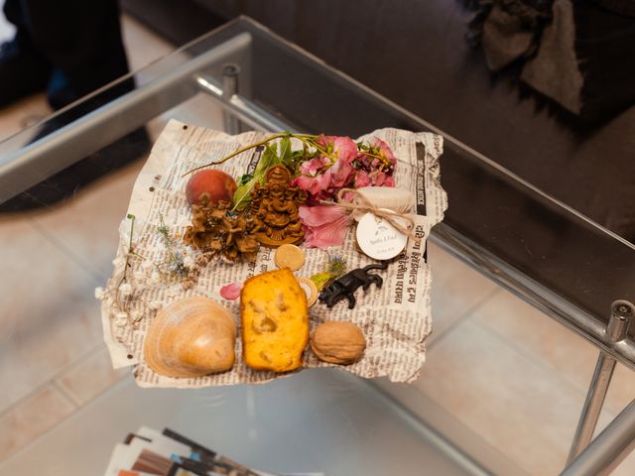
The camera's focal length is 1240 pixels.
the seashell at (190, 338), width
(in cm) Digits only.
6.8
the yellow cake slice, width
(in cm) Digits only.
4.7
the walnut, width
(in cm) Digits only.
3.0
